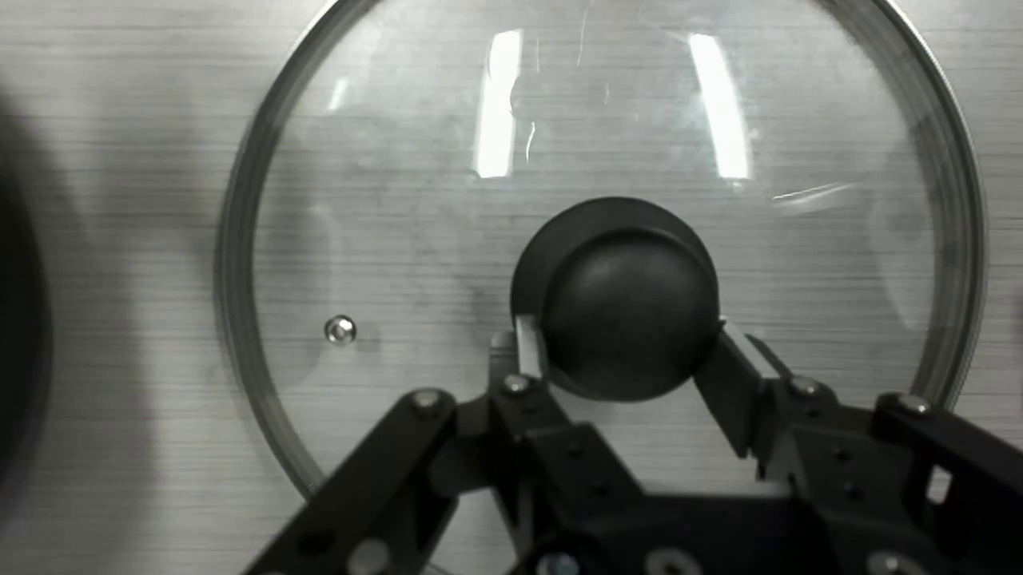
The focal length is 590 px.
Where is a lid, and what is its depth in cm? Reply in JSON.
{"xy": [459, 114], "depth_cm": 19.9}
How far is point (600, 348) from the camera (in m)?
0.151
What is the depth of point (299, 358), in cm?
21.2
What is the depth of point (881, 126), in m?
0.199
